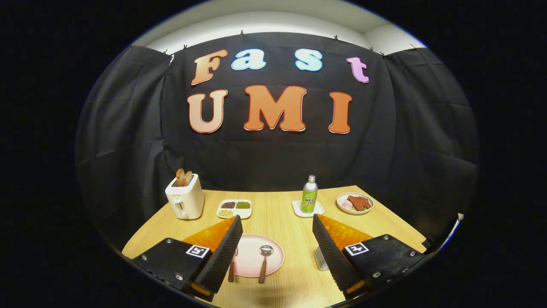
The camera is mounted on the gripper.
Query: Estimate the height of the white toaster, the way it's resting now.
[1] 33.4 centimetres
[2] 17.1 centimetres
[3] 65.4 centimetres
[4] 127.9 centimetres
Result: 2
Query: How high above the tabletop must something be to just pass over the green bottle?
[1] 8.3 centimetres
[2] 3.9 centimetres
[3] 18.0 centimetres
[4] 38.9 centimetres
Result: 3
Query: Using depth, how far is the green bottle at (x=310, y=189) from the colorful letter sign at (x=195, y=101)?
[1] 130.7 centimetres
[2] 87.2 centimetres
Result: 2
